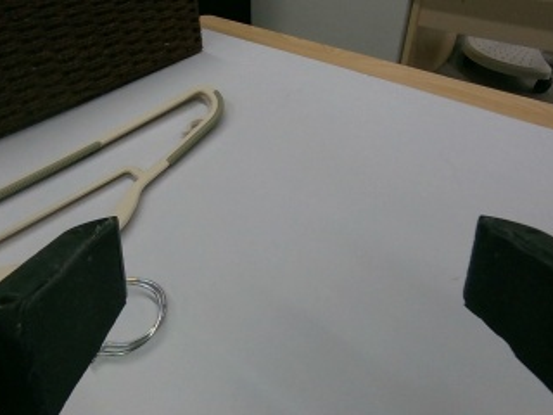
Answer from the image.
Q: Tell me how far into the scene the basket near (25, 59) sits, measured from the camera. Answer in cm. Format: JSON
A: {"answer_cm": 35.0}
Q: What distance is there between the spot at (113, 203) and the spot at (209, 177)? Answer in cm. Format: JSON
A: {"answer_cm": 8.1}
Q: Need the closer of the spot at (251, 159) and the spot at (550, 76) to the camera. Format: JSON
A: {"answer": "spot at (251, 159)"}
